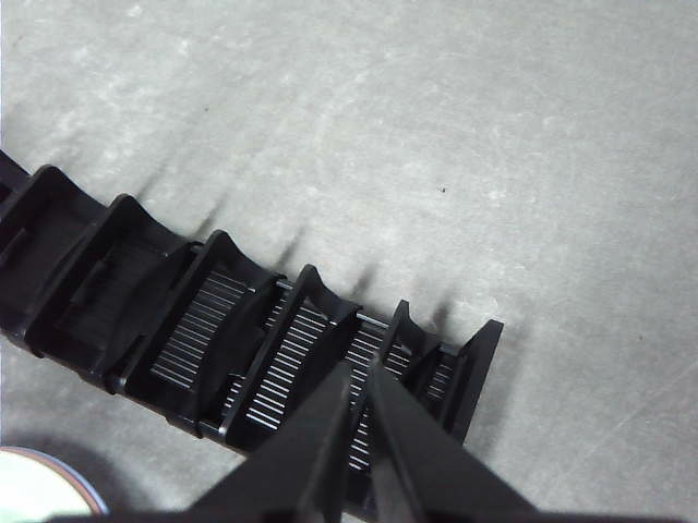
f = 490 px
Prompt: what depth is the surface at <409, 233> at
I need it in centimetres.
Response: Roughly 37.1cm.

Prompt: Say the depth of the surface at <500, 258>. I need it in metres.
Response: Roughly 0.356m.

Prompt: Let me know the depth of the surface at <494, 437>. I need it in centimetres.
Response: Roughly 30.6cm.

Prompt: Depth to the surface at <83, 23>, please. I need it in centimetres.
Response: Roughly 49.9cm.

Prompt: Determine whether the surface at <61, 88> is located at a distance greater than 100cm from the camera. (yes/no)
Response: No.

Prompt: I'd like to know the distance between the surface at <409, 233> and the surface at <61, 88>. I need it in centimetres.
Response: Roughly 35.7cm.

